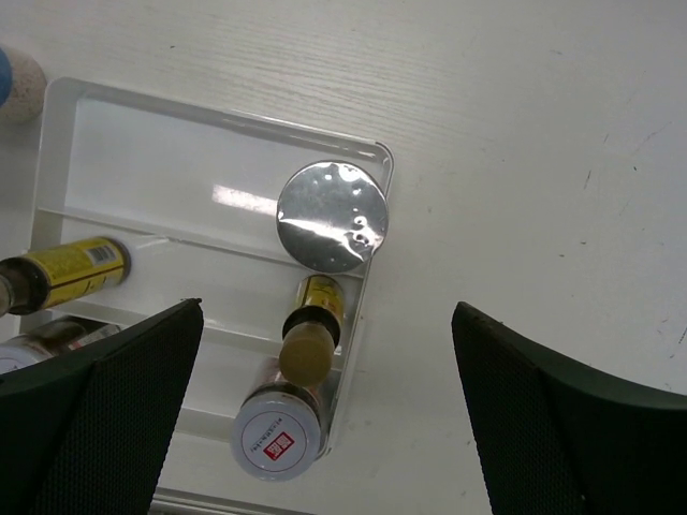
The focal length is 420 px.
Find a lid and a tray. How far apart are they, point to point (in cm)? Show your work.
Lid: at (333, 214), depth ≈ 21.0 cm
Tray: at (170, 177), depth ≈ 35.3 cm
Gap in the image plane ≈ 14.9 cm
Depth gap = 35.3 - 21.0 = 14.3 cm
Straight-line distance = √(gap in the image plane² + depth gap²) = √(14.9² + 14.3²) = 20.7 cm
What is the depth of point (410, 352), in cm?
38.7
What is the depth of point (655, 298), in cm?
38.3
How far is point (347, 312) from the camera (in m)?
0.372
